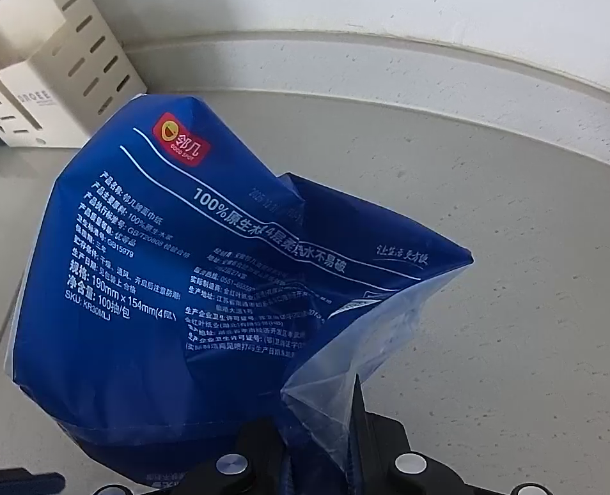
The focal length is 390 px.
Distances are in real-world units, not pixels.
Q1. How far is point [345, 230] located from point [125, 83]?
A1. 279 mm

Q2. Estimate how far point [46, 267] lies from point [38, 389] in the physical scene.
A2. 29 mm

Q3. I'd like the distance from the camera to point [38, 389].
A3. 73 mm

